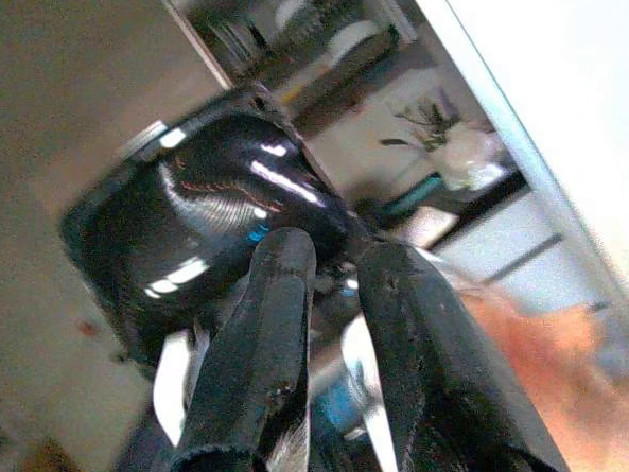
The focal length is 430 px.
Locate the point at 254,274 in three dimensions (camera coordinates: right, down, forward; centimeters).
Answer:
(-1.2, 0.7, 8.2)

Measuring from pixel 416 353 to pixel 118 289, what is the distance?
89.3 cm

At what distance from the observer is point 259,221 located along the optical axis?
787mm

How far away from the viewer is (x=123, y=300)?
855 mm

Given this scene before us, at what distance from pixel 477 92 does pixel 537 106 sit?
0.158 ft

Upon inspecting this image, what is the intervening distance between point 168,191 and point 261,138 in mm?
206

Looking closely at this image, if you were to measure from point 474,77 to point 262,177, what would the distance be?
20.34 inches

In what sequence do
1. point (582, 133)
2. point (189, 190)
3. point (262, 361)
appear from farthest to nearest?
point (189, 190) → point (582, 133) → point (262, 361)

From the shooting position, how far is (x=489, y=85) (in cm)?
30.9

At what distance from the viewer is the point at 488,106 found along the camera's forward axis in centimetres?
32.0

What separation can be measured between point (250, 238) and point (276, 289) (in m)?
0.723

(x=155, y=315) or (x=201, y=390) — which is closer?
(x=201, y=390)

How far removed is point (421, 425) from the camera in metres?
0.061

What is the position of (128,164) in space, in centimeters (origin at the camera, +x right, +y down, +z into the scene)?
(-36.4, -13.9, 83.1)

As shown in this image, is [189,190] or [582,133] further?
[189,190]

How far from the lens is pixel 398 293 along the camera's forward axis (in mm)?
74

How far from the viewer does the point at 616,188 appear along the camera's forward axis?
28.1 cm

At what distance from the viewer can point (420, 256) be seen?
87mm

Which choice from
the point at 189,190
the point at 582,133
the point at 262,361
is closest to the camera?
the point at 262,361

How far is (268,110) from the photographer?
0.826 metres

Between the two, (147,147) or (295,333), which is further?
(147,147)

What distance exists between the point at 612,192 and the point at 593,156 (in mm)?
29

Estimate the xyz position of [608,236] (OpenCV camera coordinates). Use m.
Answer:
(0.213, 0.000, 0.314)
